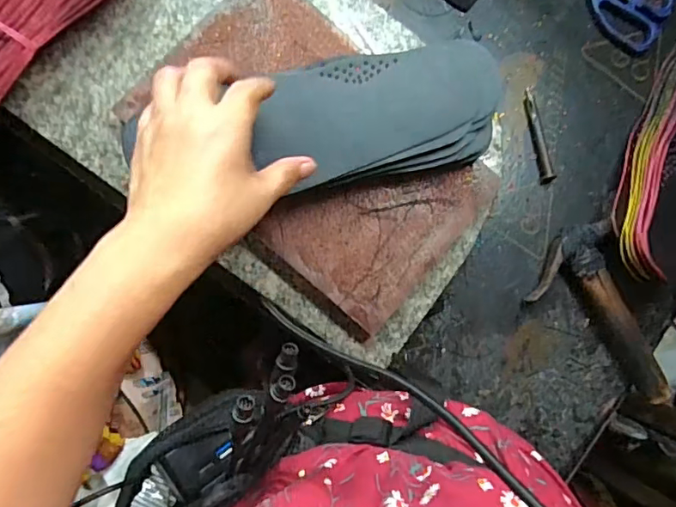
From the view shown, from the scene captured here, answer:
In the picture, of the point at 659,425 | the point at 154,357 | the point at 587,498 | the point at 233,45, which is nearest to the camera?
the point at 233,45

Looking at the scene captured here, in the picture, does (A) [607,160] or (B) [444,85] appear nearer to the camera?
(B) [444,85]

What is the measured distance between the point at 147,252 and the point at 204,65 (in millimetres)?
126

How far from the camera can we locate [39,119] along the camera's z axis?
0.468 m

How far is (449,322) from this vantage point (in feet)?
1.584

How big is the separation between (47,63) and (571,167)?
477mm

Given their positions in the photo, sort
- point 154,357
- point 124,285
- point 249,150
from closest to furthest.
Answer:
point 124,285 → point 249,150 → point 154,357

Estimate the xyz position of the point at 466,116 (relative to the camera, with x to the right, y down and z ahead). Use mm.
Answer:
(106, -110, 419)

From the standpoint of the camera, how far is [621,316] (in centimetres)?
46.3

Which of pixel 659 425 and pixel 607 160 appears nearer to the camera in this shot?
pixel 607 160

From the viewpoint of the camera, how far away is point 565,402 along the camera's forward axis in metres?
0.476

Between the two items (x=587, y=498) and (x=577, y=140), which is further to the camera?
(x=587, y=498)

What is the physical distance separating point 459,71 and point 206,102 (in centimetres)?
20.8

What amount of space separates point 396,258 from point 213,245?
0.182 metres

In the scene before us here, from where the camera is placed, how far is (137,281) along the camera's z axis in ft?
0.932

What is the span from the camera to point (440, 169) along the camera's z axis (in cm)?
45.3

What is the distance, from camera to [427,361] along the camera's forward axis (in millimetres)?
478

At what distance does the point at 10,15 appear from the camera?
1.408 ft

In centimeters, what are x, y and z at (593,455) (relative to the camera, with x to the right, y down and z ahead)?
(57.8, 45.5, 110.3)

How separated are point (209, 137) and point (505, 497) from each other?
27.0cm

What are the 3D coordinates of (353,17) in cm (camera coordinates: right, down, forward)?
(1.7, -21.3, 48.4)

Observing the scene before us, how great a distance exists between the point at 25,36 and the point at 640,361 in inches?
22.98

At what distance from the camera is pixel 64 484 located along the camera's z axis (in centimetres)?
27.9
